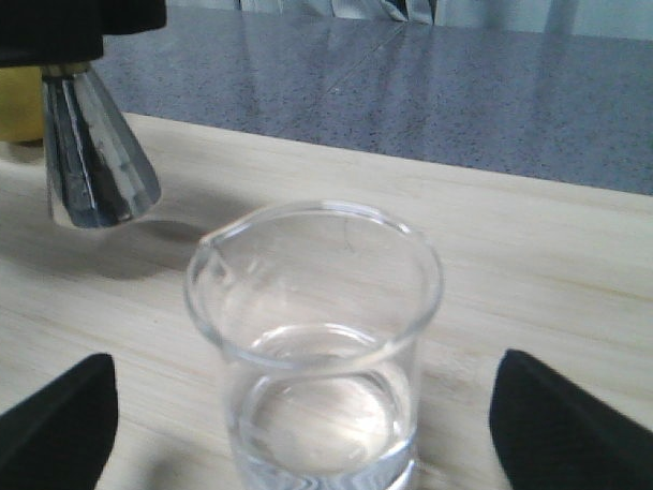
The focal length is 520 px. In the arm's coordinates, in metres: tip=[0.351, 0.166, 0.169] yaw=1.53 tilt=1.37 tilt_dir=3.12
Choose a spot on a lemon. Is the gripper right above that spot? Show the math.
Lemon: at (3, 95)
Spot straight below the gripper: (325, 458)
Error right in the image ≈ -0.148 m
Error up in the image ≈ 0.180 m
Image right, in the arm's axes = (cos(yaw), sin(yaw)) = (cos(1.53), sin(1.53)) = (0.041, 0.999)
Image up, in the arm's axes = (-sin(yaw), cos(yaw)) = (-0.999, 0.041)
Move = error right * image right + error up * image up = -0.148 * (0.041, 0.999) + 0.180 * (-0.999, 0.041) = (-0.186, -0.140) m
Goal = tip + move = (0.351, 0.166) + (-0.186, -0.140) = (0.165, 0.026) m
Distance to move = sqrt((-0.186)^2 + (-0.140)^2) = 0.233 m
Lined up (within 0.02 m)? 0.233 >= 0.02, so no
